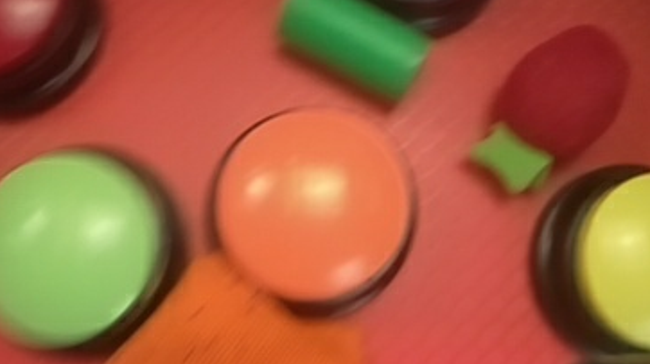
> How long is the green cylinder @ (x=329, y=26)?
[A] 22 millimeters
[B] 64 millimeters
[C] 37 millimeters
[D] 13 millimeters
B
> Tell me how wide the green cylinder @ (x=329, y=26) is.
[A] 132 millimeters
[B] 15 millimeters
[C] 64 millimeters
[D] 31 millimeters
D
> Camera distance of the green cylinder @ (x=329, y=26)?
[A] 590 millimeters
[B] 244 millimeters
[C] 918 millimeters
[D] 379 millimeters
B
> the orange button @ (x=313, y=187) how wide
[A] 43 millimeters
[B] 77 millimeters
B
